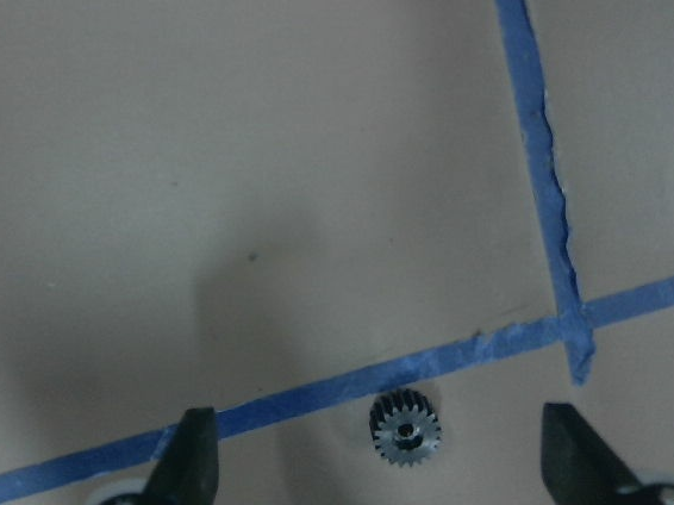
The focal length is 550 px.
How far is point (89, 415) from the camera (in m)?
0.18
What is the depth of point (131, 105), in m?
0.16
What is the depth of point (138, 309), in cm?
17.2
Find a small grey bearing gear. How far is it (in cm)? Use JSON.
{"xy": [405, 428], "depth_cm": 17.7}
